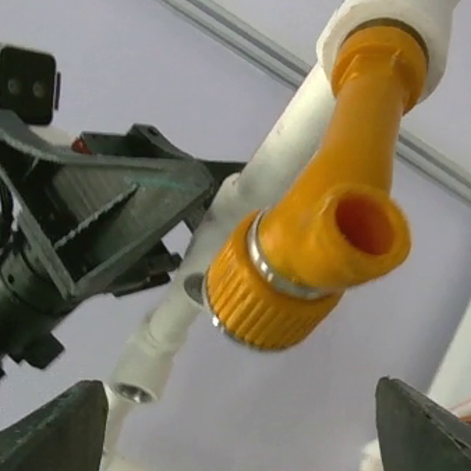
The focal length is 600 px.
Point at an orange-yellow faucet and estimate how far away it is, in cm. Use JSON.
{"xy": [307, 250], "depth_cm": 12.5}
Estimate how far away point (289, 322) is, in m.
0.17
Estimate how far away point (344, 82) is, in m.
0.17
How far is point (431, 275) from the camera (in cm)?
90.0
